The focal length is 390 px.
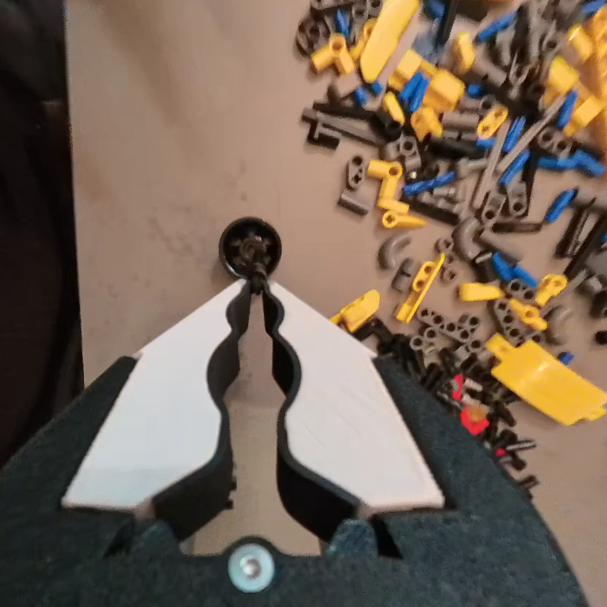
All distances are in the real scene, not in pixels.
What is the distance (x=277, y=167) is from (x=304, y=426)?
15.4cm

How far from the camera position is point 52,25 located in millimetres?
293

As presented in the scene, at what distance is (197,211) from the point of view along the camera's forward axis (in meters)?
0.20

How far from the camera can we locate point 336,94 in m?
0.19

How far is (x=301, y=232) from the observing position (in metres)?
0.20

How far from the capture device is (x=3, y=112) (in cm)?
25.8

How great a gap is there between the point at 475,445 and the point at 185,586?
0.187 feet

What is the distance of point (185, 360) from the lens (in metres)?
0.09

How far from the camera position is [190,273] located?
0.20 meters

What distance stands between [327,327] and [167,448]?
0.178 ft

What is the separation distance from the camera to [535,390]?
0.21 meters

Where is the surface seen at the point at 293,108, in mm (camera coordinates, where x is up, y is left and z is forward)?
(95, 7, 196)

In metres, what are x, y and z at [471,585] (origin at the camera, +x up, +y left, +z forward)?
(-0.039, -0.023, 0.055)

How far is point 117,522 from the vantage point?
0.186ft

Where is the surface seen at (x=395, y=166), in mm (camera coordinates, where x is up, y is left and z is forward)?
(65, -41, 195)
